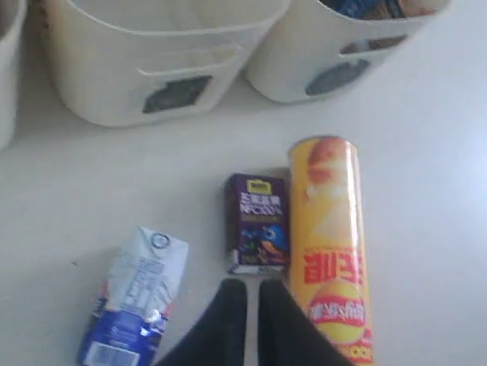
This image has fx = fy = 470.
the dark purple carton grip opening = 5.4 centimeters.
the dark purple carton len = 8.6 centimeters.
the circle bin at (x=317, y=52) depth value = 41.7 centimeters.
